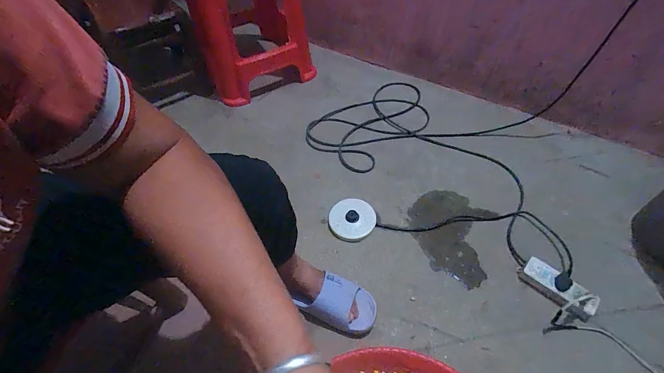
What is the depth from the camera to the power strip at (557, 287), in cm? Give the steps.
Edge pixels: (524, 266), (596, 313)
True size across the view ≈ 19.0 cm
Size in the image = √((596 - 524)² + (313 - 266)²) = 86 px
Focal length ≈ 320 px
Depth = focal length × true size / size in the image = 320 × 19.0 / 86 = 70.7 cm
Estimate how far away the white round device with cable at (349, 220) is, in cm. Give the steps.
Edge pixels: (327, 219), (377, 219)
True size across the view ≈ 13.2 cm
Size in the image = 377 - 327 = 50 px
Depth = focal length × true size / size in the image = 320 × 13.2 / 50 = 84.5 cm
